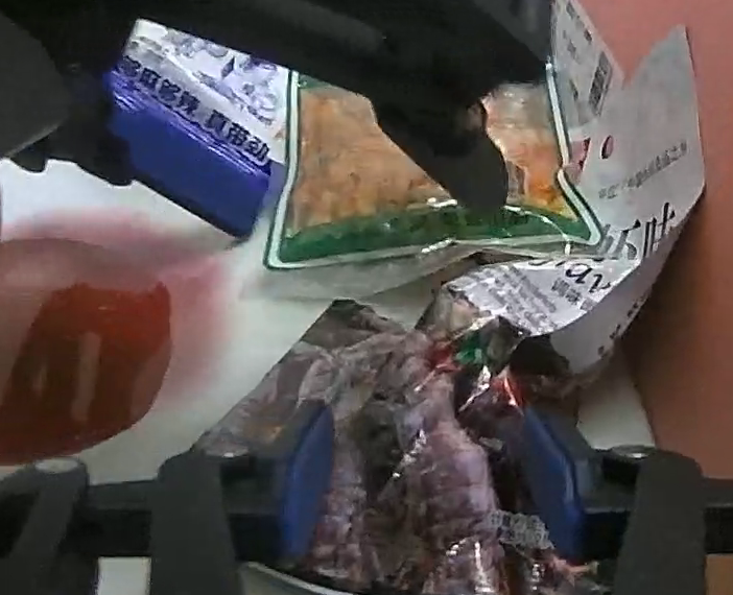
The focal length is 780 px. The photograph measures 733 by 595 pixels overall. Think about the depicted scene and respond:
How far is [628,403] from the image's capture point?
20.9 cm

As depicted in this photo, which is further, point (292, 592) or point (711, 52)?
point (711, 52)

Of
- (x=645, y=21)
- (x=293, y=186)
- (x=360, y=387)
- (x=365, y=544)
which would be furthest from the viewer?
(x=293, y=186)

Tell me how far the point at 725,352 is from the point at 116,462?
148 mm

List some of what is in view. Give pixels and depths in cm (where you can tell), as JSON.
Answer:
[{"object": "dark purple snack packet", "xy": [405, 452], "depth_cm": 15.7}, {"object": "green packet", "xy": [416, 185]}]

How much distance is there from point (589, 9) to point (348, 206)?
117mm

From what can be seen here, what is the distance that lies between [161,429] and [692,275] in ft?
0.457

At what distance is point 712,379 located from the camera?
16.9 cm

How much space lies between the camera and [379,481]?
0.155m

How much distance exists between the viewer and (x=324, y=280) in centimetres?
23.4

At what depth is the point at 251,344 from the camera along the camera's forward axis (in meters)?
0.214

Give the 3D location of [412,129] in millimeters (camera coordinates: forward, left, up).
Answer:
(174, -10, 38)

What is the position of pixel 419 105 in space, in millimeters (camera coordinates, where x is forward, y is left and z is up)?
(163, -11, 41)

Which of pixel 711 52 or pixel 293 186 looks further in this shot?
pixel 293 186

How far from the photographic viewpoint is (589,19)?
0.257 meters

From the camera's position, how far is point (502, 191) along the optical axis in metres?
0.199

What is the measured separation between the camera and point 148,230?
242 millimetres

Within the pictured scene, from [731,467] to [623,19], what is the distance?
0.482ft
